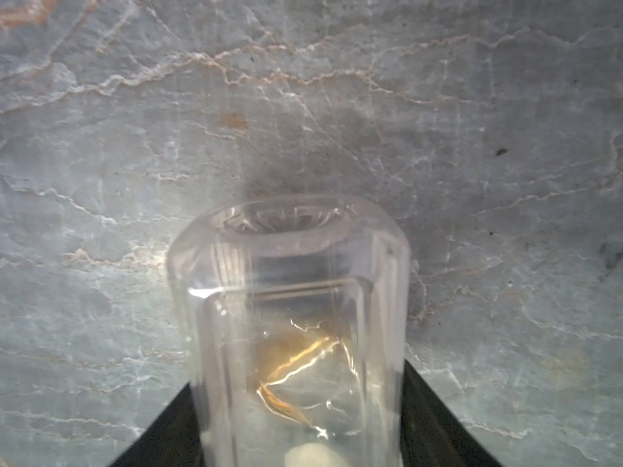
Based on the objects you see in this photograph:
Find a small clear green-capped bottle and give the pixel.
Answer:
(292, 302)

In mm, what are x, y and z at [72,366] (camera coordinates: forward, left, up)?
(131, 121, -63)

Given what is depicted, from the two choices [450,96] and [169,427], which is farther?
[450,96]

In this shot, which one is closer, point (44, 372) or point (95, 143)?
point (95, 143)

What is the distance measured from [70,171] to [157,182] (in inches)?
1.50

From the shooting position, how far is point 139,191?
0.363 feet

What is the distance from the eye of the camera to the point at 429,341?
124 millimetres

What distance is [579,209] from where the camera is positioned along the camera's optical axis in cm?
10.9

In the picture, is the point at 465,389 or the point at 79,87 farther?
the point at 465,389

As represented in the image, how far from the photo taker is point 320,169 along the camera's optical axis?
0.351 feet

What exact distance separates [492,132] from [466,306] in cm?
6.9

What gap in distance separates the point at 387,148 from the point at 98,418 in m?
0.192

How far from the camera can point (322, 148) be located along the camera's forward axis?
105mm

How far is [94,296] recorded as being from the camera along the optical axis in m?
0.122

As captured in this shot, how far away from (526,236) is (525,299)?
1.07 inches

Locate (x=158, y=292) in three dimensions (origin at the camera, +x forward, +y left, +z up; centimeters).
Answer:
(12.1, 7.1, -2.6)

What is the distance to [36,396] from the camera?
0.448 ft

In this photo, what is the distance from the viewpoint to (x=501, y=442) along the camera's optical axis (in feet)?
0.446
